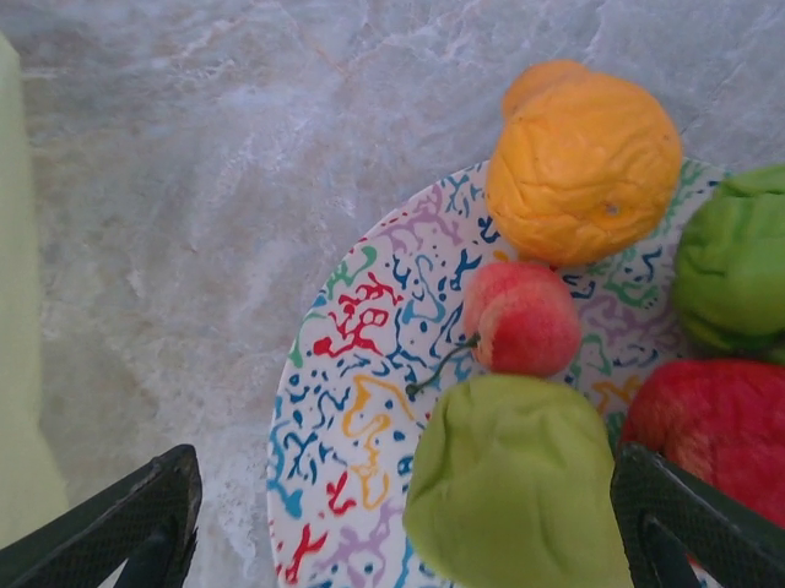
A person stands in front of the camera, facing it. Which of their hands, right or left, is nearer to the green pear? Left
Would it be wrong to deny that the green pear is to the right of the green fruit at pixel (736, 262), from the camera's perspective? No
Going from the bottom of the image toward the top, which do you get to later: the green fruit at pixel (736, 262) or the green pear? The green fruit
